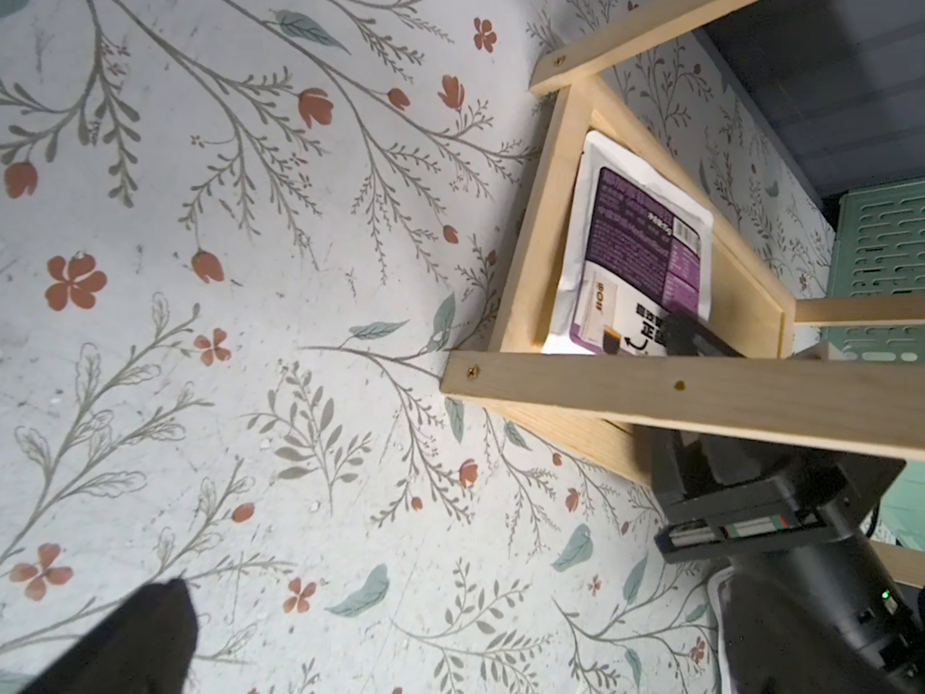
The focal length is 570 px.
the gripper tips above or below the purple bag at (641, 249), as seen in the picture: below
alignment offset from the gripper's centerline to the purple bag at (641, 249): 10.2 cm to the right, then 3.1 cm down
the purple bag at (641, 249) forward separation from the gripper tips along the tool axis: 21.6 cm
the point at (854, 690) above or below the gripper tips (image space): below
